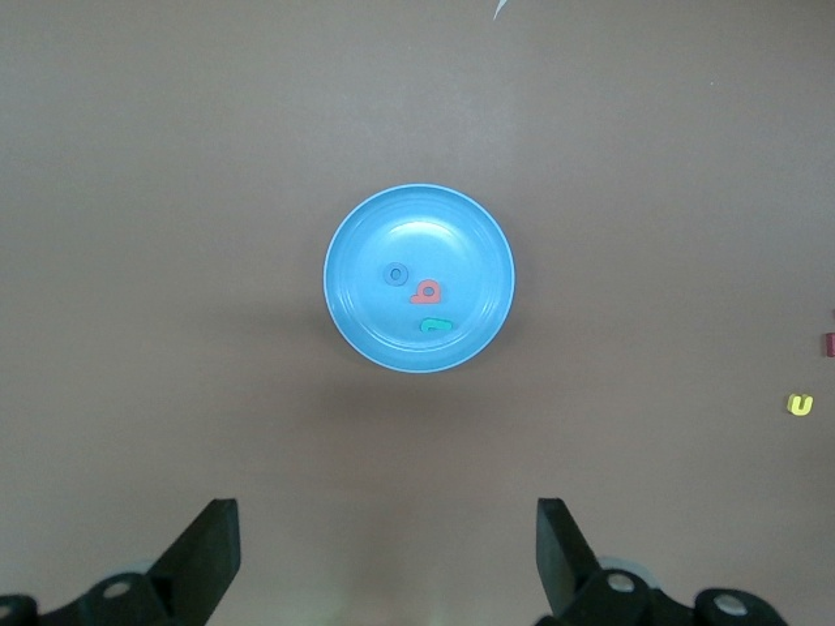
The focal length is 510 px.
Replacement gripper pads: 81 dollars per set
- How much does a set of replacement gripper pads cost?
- A set of replacement gripper pads costs 81 dollars.
- Is the blue plate near (419, 279) within a radius of 78cm around the gripper fingertips?
- yes
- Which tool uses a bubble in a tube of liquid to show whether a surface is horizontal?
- A spirit level uses a bubble in liquid to show whether a surface is horizontal.
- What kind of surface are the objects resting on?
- They are resting on a plain, smooth, greyish-brown surface.
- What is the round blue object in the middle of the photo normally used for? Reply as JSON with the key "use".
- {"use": "holding or serving food"}
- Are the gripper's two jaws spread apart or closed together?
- Spread apart
